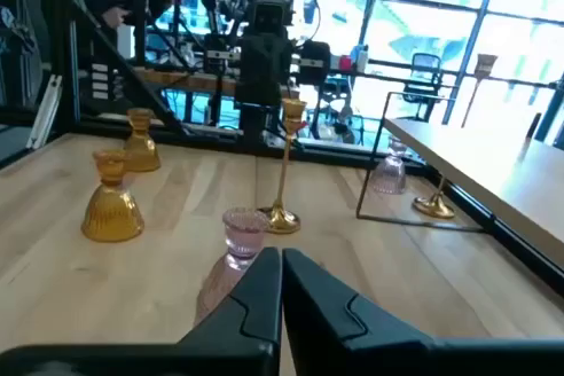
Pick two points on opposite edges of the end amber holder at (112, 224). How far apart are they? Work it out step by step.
Real span ≈ 9.8 cm
Edges: (112, 150), (112, 241)
Span in the image = 241 − 150 = 91 px
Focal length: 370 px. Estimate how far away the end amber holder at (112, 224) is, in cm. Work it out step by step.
Depth = focal length × real span / span in the image = 370 × 9.8 / 91 = 39.8 cm
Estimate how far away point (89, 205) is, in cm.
40.7
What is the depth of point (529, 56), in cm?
366.9
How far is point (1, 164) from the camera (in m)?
0.548
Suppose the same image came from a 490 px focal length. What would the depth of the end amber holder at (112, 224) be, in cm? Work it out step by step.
Depth = focal length × real span / span in the image = 490 × 9.8 / 91 = 52.8 cm
